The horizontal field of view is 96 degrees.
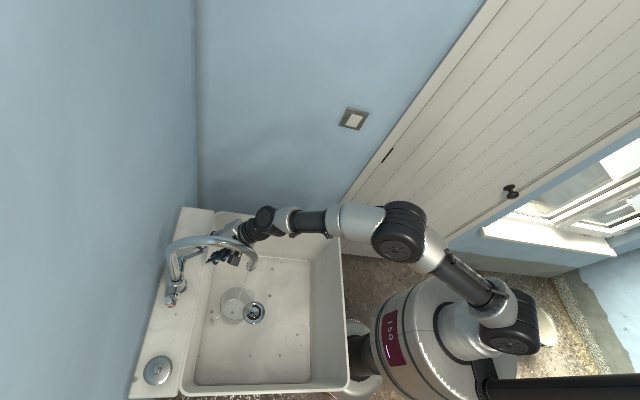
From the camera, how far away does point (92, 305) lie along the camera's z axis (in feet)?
1.397

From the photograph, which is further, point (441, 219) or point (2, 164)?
point (441, 219)

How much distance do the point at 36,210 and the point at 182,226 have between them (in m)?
0.732

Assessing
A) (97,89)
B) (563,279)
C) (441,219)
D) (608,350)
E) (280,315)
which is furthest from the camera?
(563,279)

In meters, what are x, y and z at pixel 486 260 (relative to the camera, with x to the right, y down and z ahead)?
(1.330, 0.483, 2.291)

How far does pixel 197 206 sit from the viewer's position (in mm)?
1507

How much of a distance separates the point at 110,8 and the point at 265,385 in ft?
3.698

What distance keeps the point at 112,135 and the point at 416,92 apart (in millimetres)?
876

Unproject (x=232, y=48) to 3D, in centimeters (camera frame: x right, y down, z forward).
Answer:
(-25.1, -43.5, 82.4)

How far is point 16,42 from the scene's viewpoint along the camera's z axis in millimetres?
216

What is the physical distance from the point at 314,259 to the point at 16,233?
1.154m

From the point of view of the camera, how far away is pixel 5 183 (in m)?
0.227

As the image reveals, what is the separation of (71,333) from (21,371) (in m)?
0.094

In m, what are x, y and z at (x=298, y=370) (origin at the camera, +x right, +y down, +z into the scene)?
(-0.085, 0.672, 1.130)

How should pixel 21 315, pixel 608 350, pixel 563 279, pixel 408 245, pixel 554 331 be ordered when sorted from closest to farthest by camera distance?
1. pixel 21 315
2. pixel 408 245
3. pixel 554 331
4. pixel 608 350
5. pixel 563 279

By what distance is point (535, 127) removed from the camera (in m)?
1.112

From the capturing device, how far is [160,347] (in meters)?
0.775

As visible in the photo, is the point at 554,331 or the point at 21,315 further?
the point at 554,331

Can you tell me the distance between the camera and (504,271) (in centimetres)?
252.8

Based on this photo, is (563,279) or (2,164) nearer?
(2,164)

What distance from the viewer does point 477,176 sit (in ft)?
4.478

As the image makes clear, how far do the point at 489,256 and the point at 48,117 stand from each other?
8.385 feet

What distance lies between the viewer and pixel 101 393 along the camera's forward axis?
20.76 inches
